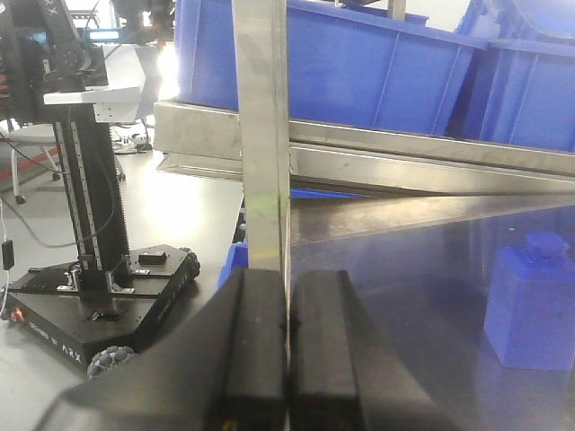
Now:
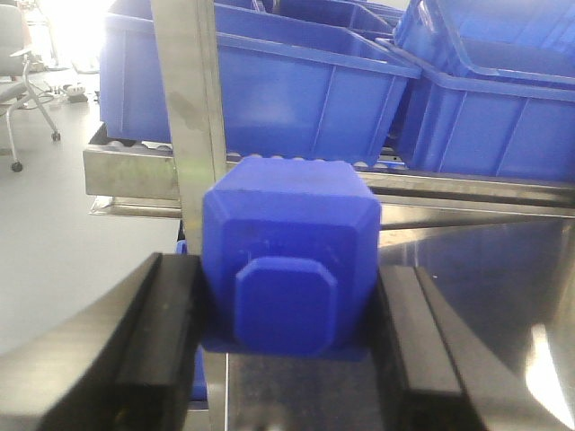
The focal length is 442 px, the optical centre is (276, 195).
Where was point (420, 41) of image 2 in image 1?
[484, 28]
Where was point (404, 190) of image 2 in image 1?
[473, 161]
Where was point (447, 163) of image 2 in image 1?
[519, 136]
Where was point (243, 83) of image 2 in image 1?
[307, 48]
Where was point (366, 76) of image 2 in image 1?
[430, 45]
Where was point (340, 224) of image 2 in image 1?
moved
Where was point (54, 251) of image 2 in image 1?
hidden
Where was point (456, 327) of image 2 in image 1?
on the gripper
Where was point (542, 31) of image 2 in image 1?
out of view
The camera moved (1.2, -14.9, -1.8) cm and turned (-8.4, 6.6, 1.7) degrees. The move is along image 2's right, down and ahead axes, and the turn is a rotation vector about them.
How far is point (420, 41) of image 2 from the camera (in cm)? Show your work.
In image 1: (484, 28)
Lens distortion: small
Corrected for the turn = (484, 28) rotated by (8.4, -6.6, -1.7) degrees = (431, -47)
Shift in y = -47 - 41 = -88 px
Pixels from centre = -47 - 195 = -242 px
Depth = (focal length × move down - pixels from centre × move ahead) / shift = (442 × (-14.9) - (-242) × (-1.8)) / (-88) = (-6585.8 - 435.6) / (-88) = -7021.4 / (-88) = 79.8 cm
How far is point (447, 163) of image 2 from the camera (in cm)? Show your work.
In image 1: (519, 136)
Lens distortion: small
Corrected for the turn = (519, 136) rotated by (8.4, -6.6, -1.7) degrees = (460, 67)
Shift in y = 67 - 163 = -96 px
Pixels from centre = 67 - 195 = -128 px
Depth = (focal length × move down - pixels from centre × move ahead) / shift = (442 × (-14.9) - (-128) × (-1.8)) / (-96) = (-6585.8 - 230.4) / (-96) = -6816.2 / (-96) = 71.0 cm
